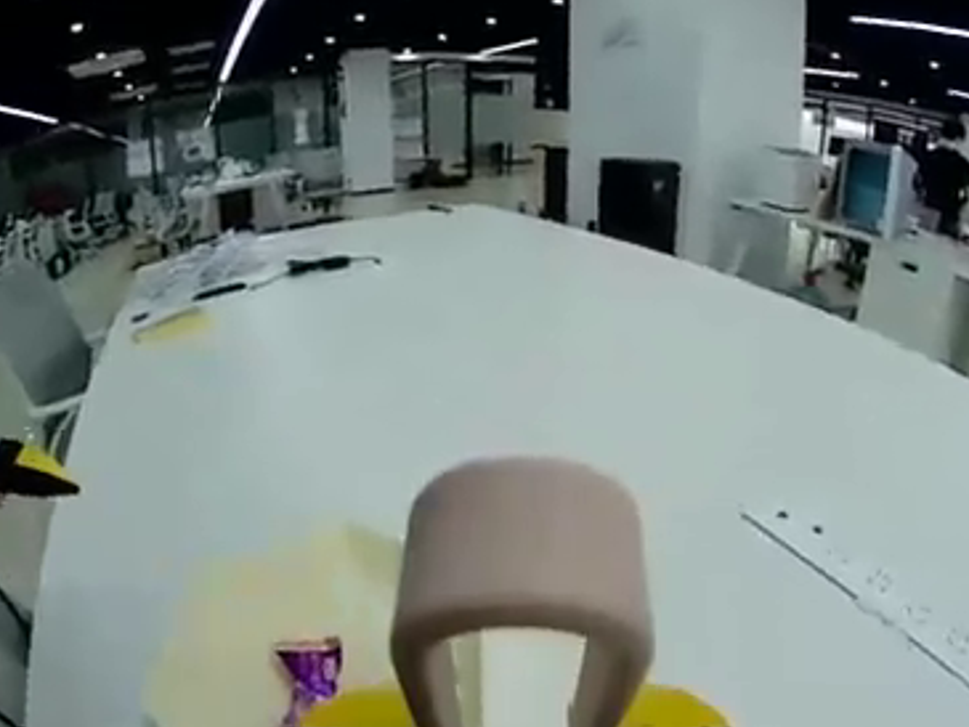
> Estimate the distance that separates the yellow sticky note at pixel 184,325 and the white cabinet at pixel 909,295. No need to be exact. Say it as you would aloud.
two hundred thirty-five centimetres
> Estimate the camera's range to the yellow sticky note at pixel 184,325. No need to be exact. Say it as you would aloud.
eighty-six centimetres
